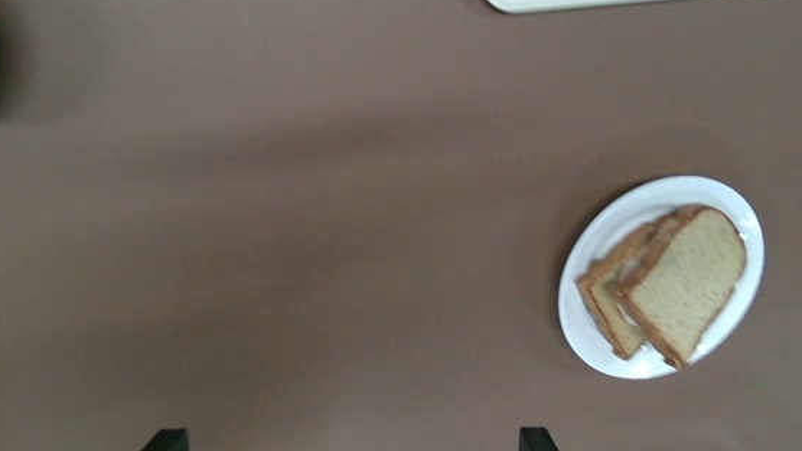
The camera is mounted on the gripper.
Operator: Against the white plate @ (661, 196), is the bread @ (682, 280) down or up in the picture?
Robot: down
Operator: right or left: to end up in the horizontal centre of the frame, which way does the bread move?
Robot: left
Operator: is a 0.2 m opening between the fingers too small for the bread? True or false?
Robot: false
